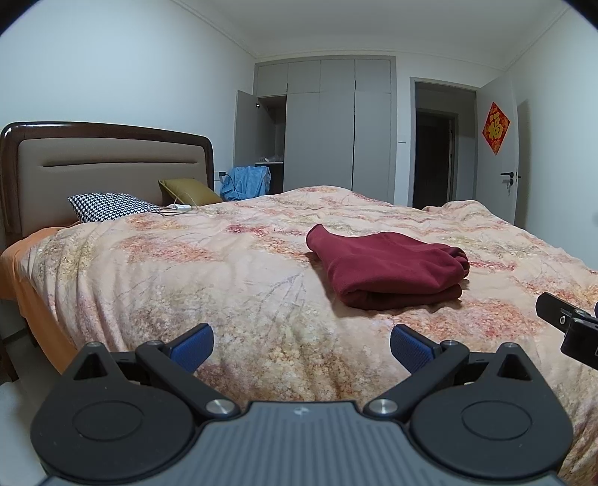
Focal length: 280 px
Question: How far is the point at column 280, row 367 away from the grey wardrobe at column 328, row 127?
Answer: 3.20 m.

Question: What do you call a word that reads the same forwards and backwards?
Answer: A palindrome

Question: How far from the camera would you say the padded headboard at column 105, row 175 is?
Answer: 1.27 m.

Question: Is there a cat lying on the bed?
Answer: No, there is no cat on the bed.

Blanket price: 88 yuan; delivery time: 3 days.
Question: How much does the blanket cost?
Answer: 88 yuan

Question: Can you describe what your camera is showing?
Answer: My gripper is in front of a bed with a floral cover and a folded dark red cloth item on it, in a bedroom with a tall wardrobe and an open door.

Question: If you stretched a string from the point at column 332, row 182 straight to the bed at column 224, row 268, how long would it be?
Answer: 2.90 m.

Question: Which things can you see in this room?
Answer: I can see a bed with a floral cover, a folded dark red cloth item, two pillows, a blue item, a wardrobe and an open door with a red decoration.

